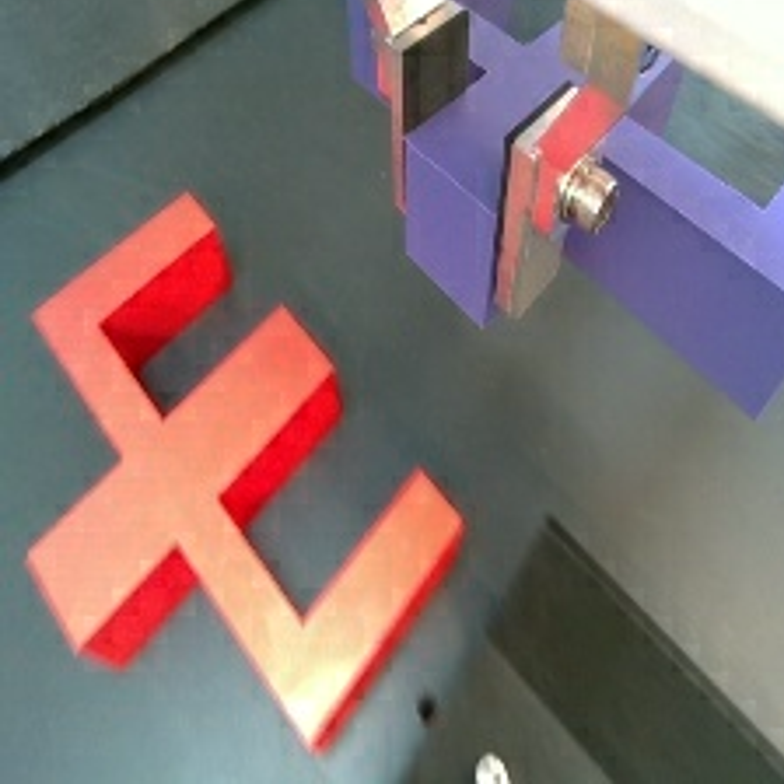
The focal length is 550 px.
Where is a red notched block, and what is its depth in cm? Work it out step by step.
Position in the image: (169, 519)
Opposite edges: (40, 312), (357, 690)
Size in the image = √((357 − 40)² + (690 − 312)²) = 493 px
Real size ≈ 15.5 cm
Depth = focal length × real size ÷ size in the image = 550 × 15.5 ÷ 493 = 17.3 cm
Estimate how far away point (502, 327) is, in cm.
25.1
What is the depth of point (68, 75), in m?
0.27
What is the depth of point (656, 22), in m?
0.07
